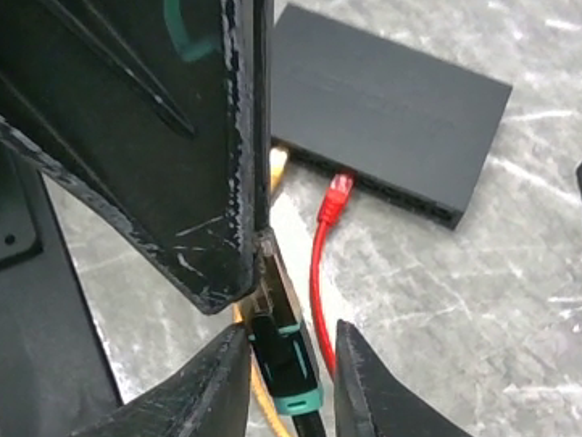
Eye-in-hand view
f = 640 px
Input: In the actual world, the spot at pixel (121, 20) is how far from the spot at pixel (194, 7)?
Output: 13 mm
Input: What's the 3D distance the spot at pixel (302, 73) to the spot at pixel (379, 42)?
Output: 57 mm
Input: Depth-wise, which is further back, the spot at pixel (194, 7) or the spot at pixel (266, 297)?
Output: The spot at pixel (266, 297)
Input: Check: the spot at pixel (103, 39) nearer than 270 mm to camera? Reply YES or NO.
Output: YES
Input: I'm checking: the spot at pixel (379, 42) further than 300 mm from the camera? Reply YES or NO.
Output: YES
